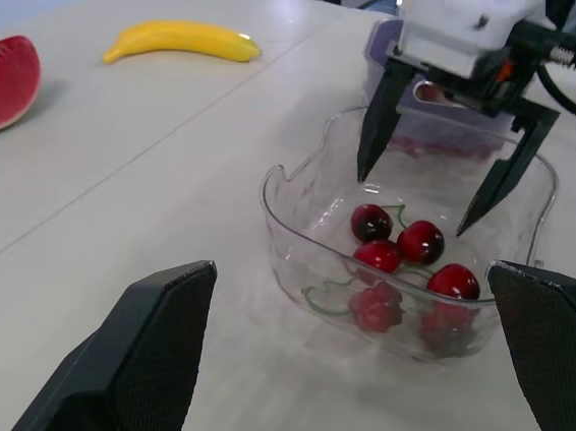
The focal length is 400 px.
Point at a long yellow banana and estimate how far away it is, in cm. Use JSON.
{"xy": [218, 41], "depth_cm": 49.5}
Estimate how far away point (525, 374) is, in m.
0.085
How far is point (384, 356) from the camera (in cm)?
22.8
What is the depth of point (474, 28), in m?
0.141
